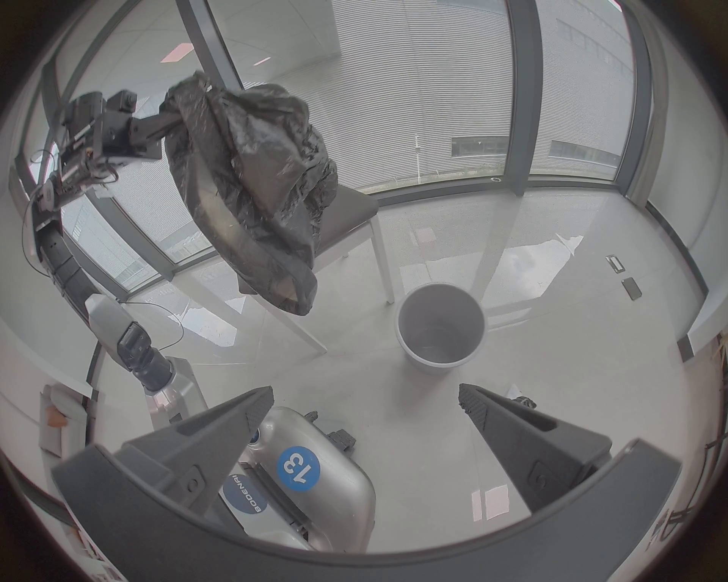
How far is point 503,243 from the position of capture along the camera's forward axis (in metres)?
0.832

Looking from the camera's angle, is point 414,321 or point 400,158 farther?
point 400,158

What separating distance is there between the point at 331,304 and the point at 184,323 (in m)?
1.085

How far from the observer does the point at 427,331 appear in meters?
0.668

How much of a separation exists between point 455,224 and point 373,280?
1.839 feet

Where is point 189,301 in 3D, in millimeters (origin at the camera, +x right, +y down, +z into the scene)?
(-1269, 77, 1134)

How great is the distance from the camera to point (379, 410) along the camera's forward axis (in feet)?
1.867

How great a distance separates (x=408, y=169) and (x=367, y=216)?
902 mm

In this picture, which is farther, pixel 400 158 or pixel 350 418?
pixel 400 158

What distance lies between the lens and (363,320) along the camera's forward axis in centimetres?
77.1

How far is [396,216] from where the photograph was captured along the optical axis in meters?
1.114

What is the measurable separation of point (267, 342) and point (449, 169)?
56.08 inches

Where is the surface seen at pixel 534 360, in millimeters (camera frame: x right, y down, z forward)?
(587, 241, 522)

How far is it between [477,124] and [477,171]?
31.1 cm

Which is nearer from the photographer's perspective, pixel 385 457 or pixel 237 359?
pixel 385 457

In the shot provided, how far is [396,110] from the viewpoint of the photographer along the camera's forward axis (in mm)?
800

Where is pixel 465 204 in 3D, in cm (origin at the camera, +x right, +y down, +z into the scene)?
(61.7, -53.2, 105.9)

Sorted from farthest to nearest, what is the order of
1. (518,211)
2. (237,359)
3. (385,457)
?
(518,211) → (237,359) → (385,457)

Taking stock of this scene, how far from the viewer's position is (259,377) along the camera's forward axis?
0.717 meters

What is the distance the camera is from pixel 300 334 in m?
0.585

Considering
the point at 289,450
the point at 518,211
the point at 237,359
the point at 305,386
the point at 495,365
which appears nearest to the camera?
the point at 289,450

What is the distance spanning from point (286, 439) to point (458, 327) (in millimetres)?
562

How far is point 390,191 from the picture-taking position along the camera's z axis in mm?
1159
